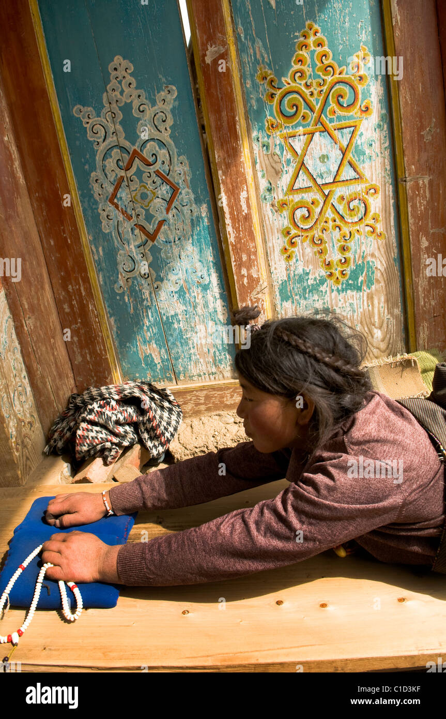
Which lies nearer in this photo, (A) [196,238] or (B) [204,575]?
(B) [204,575]

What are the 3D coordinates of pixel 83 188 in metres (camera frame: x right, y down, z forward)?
(-0.84, -1.04, 3.18)

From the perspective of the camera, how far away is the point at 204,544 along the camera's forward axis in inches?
61.2

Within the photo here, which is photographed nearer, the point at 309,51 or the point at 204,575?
the point at 204,575

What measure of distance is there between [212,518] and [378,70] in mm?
2586

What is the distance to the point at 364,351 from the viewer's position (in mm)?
1925

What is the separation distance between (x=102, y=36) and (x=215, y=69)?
0.66 m

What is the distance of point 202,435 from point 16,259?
1.48m

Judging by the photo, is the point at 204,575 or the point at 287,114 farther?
the point at 287,114

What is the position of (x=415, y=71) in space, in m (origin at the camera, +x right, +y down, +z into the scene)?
(1.07, -1.60, 2.92)

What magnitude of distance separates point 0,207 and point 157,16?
4.46 ft

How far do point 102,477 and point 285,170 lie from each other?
80.7 inches

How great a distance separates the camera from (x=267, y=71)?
2957 mm

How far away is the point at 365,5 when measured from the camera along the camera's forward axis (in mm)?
2855

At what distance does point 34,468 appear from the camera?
283 centimetres

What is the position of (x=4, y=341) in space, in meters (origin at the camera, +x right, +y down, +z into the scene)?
(-1.13, -0.09, 2.71)

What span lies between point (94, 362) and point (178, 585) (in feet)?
6.39

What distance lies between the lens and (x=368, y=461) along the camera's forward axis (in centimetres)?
146

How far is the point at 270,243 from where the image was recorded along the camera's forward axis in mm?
3230

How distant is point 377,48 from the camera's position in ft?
9.59

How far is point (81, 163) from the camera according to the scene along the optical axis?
123 inches
